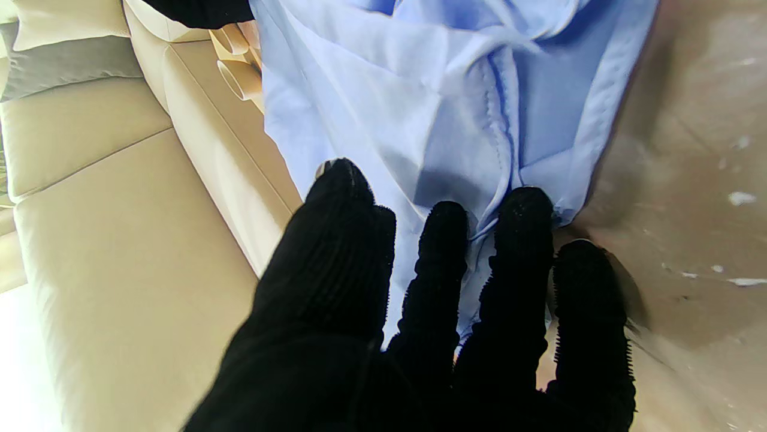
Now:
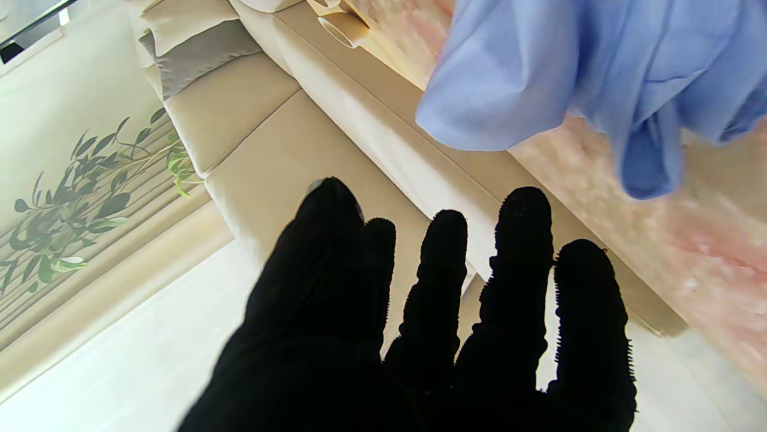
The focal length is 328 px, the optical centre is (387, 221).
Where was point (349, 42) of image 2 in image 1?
[241, 93]
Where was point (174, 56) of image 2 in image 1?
[36, 55]
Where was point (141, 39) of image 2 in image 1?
[1, 26]
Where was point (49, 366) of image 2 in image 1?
out of view
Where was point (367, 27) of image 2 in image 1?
[260, 84]
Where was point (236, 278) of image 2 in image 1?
[13, 333]
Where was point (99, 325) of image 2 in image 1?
out of view
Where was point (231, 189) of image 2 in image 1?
[46, 222]
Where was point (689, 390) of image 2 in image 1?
out of view
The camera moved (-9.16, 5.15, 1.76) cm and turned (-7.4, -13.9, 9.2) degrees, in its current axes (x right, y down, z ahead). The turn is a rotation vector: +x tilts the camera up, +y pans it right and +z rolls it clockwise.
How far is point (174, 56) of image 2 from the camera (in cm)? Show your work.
In image 1: (36, 55)
Lens distortion: too large to triangulate
Estimated depth ≈ 64.5 cm
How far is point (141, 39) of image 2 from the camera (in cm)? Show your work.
In image 1: (1, 26)
Lens distortion: too large to triangulate
Estimated depth ≈ 69.9 cm
